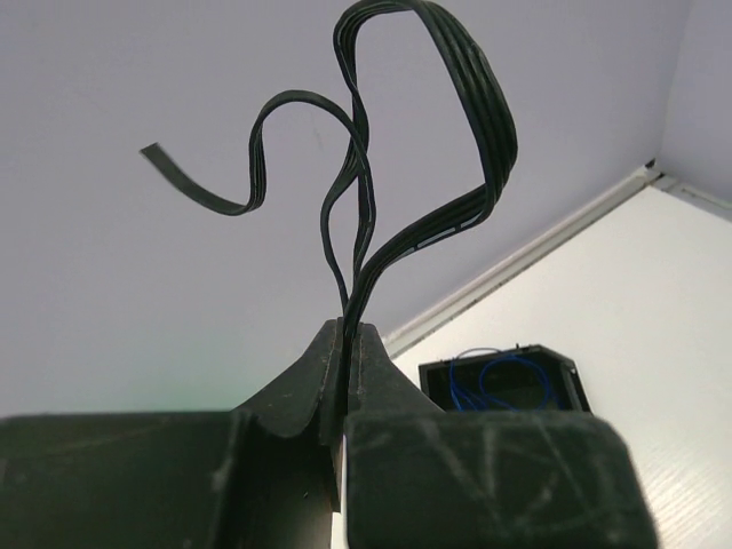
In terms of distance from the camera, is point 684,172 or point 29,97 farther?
point 684,172

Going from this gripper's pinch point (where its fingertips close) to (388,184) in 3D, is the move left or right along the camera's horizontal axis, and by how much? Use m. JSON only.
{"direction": "right", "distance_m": 0.028}

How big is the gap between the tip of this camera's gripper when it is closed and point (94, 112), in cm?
31.1

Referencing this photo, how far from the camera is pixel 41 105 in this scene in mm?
318

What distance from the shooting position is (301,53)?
384 millimetres

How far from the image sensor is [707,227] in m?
0.63

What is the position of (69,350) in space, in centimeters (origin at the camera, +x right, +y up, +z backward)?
(-29.8, -6.9, -43.9)

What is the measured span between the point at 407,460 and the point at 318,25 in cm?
41.9

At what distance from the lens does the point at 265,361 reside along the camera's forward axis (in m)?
0.58

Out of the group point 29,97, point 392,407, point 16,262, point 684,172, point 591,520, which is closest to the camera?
point 591,520

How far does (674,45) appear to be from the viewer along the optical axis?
613 millimetres

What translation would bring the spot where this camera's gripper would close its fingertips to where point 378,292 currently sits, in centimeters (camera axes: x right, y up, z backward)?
(1.8, 0.1, -46.4)

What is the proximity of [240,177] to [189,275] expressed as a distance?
116 millimetres

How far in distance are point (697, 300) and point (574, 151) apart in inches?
10.08

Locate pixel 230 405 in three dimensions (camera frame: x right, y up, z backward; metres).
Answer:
(-0.187, -0.167, -0.599)

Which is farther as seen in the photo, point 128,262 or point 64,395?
point 64,395

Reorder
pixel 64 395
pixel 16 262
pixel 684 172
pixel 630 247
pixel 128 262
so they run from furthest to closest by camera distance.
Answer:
pixel 684 172 > pixel 630 247 > pixel 64 395 > pixel 128 262 > pixel 16 262

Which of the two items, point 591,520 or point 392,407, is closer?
point 591,520

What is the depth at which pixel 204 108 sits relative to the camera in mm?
372

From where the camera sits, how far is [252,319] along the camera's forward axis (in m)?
0.53

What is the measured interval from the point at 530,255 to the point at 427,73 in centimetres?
35.0

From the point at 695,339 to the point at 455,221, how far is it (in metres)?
0.58

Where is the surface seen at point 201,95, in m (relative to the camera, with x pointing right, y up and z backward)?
(-0.138, 0.153, -0.366)

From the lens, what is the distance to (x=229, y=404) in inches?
23.49

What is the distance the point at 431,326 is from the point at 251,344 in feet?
0.86

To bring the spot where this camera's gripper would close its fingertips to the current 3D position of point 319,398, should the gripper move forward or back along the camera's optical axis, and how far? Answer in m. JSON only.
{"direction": "back", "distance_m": 0.066}

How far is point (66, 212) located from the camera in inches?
14.41
